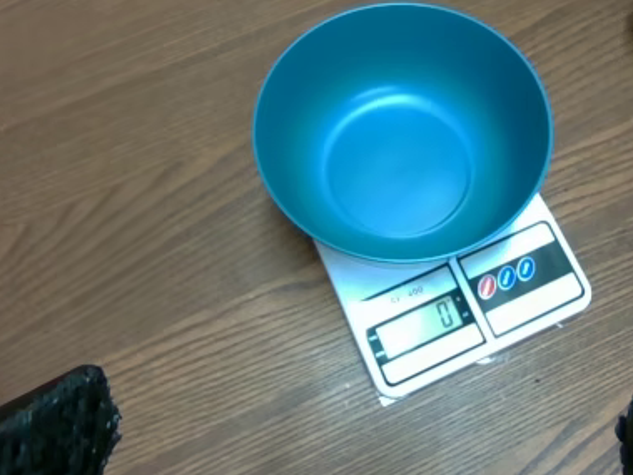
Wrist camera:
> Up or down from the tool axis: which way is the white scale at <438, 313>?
Down
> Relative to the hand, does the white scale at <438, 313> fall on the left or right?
Right
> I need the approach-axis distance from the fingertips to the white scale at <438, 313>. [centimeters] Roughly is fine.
About 21 cm
